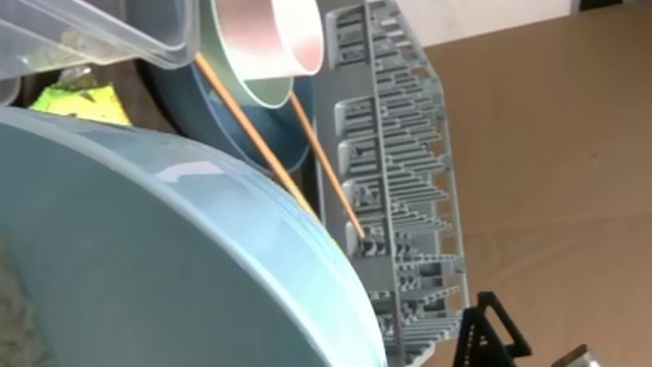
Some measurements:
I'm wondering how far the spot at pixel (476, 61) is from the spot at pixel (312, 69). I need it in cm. 83.0 centimeters
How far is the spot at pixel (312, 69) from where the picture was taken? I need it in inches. 15.3 inches
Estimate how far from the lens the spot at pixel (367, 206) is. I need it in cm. 51.9 centimeters
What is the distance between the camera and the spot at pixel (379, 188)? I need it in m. 0.516 meters
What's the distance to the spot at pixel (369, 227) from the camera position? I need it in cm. 51.5 centimeters
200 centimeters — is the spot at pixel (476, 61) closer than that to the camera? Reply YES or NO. YES
